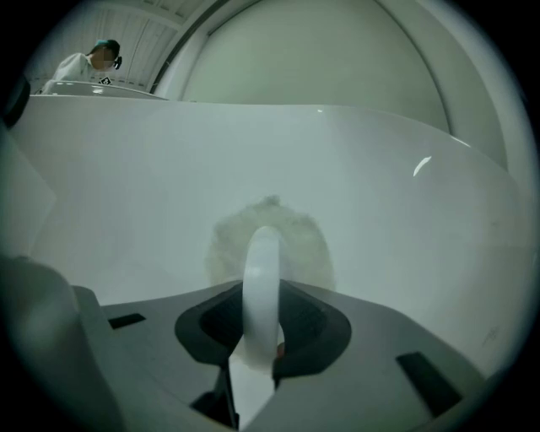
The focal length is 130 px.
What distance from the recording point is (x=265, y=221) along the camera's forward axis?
0.126 metres

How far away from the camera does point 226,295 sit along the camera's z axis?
0.238 feet

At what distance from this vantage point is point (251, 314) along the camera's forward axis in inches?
3.24
